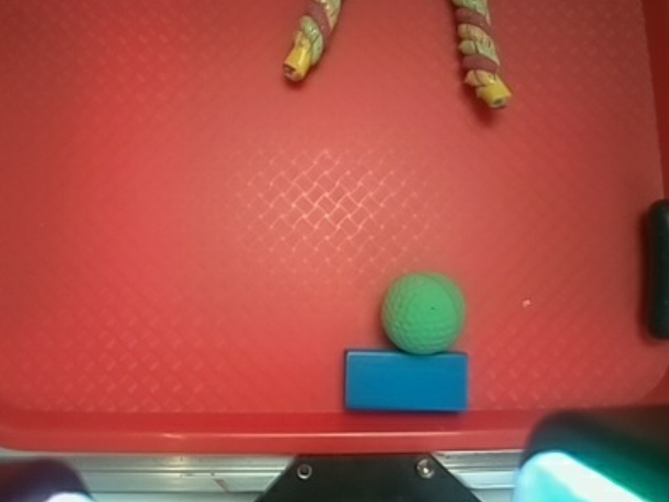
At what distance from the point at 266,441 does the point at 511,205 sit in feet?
0.590

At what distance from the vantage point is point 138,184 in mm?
303

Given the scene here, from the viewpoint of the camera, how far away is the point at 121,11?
0.318 meters

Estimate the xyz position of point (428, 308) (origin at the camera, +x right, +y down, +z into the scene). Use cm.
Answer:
(4.6, 2.8, 27.9)

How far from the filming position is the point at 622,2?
0.330m

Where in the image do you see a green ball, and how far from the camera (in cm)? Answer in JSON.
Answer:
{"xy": [423, 312], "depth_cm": 27.9}

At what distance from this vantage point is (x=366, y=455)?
27.3 cm

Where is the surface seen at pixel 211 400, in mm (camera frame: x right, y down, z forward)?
(-64, 78, 286)

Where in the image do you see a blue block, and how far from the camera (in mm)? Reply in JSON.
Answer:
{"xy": [405, 382], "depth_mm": 281}

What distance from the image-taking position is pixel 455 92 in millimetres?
317

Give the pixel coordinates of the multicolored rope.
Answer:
[467,0]

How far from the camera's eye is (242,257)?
299mm

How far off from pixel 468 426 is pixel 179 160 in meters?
0.206

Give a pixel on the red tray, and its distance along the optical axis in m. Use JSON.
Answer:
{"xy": [142, 220], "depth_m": 0.300}

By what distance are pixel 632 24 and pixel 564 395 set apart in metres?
0.217

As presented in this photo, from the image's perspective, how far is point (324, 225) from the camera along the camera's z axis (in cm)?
30.3

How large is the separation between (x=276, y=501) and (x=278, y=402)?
0.167 ft

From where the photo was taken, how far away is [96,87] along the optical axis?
1.019ft
